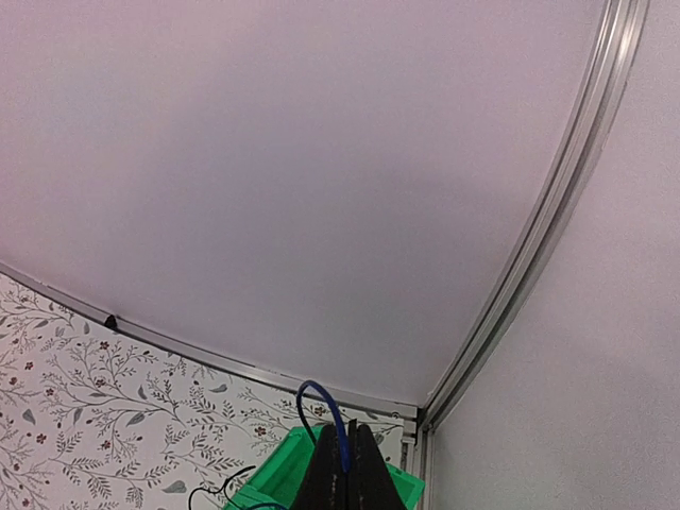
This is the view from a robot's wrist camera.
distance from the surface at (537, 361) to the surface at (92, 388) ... 58.4 cm
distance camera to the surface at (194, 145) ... 36.2 cm
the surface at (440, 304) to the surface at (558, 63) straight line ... 29.6 cm
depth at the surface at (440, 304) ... 42.3 cm
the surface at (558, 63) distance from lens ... 25.4 cm
